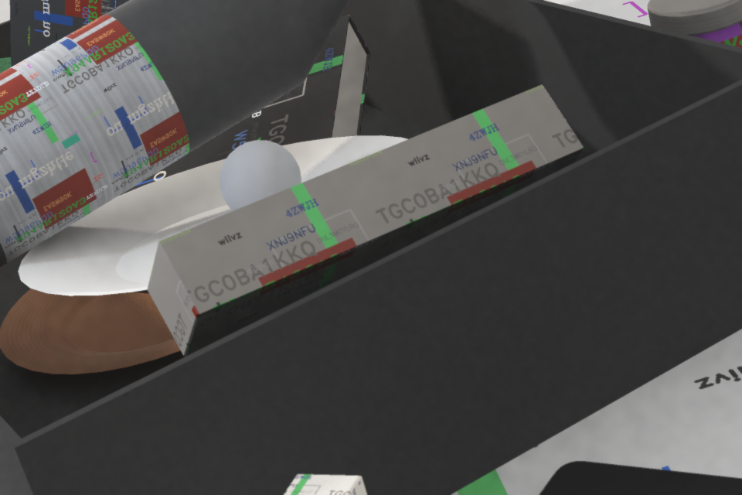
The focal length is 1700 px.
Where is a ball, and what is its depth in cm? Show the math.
Position in the image: (257, 172)
Edge pixels: (220, 184), (291, 155)
Size in the image = √((291 - 220)² + (184 - 155)²) = 77 px
Real size ≈ 4.0 cm
Distance = focal length × real size / size in the image = 1700 × 4.0 / 77 = 88.3 cm
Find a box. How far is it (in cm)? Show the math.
Position in the image: (352, 217)
Edge pixels: (157, 306), (556, 107)
Size in the image = √((556 - 157)² + (306 - 107)²) = 446 px
Real size ≈ 20.7 cm
Distance = focal length × real size / size in the image = 1700 × 20.7 / 446 = 78.9 cm
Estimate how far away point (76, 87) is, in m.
0.882
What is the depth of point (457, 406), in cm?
75.4
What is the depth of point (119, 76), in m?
0.887
